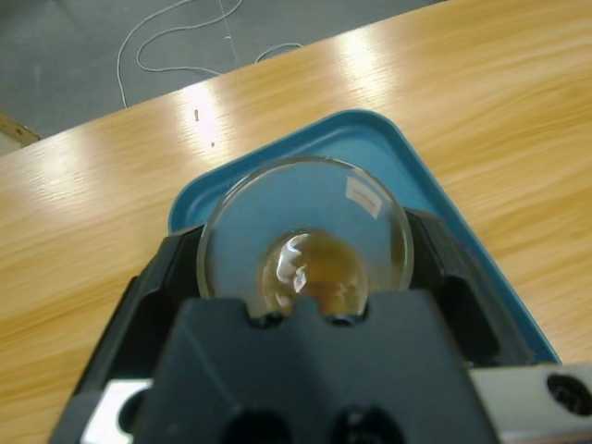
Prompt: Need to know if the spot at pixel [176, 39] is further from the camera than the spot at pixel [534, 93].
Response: yep

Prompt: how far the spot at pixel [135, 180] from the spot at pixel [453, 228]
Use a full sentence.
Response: distance from the spot at pixel [135, 180] to the spot at pixel [453, 228] is roughly 9.1 inches

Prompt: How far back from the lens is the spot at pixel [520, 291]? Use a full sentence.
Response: Relative to the camera, the spot at pixel [520, 291] sits at a depth of 6.2 inches.

